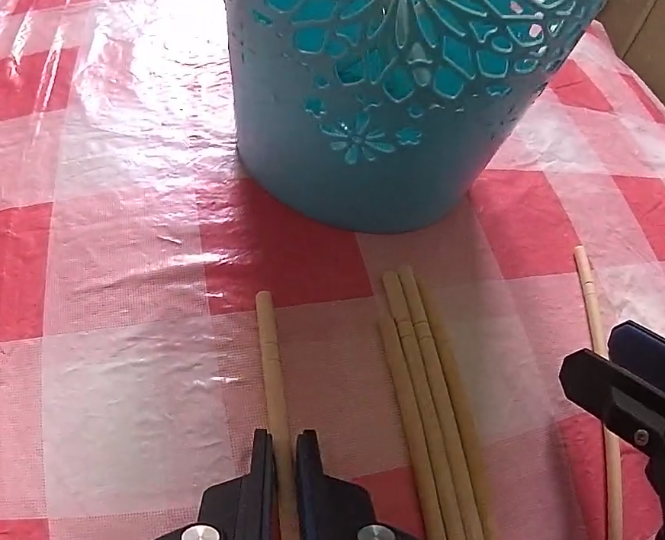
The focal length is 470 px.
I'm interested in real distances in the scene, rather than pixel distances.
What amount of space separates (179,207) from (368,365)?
8.6 cm

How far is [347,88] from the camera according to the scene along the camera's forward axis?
117 mm

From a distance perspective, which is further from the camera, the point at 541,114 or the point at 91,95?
the point at 541,114

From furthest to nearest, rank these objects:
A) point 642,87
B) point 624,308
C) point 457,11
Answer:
1. point 642,87
2. point 624,308
3. point 457,11

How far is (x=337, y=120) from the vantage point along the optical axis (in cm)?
12.8

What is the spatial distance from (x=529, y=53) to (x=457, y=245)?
0.286ft

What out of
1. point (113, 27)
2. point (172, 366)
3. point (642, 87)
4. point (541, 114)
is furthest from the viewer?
point (642, 87)

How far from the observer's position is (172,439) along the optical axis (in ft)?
0.39

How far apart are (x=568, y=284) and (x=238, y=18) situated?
6.22 inches

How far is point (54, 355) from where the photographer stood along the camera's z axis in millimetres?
123

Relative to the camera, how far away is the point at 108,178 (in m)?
0.16

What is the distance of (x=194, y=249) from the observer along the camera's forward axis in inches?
6.03

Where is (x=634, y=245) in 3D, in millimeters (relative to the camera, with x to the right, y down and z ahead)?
(155, -17, 205)

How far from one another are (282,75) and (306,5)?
0.03 meters

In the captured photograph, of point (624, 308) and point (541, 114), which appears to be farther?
point (541, 114)

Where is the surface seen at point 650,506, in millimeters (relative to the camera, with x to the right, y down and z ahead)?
(127, 84, 134)

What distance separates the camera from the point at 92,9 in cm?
22.5

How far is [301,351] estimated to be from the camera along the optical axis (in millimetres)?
141

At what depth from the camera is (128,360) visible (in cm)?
12.8

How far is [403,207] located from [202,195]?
7.2 cm

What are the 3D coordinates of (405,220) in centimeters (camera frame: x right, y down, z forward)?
(2.6, -1.8, 16.7)

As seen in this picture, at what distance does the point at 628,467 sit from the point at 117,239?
205 millimetres

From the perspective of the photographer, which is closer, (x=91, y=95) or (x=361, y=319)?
(x=361, y=319)
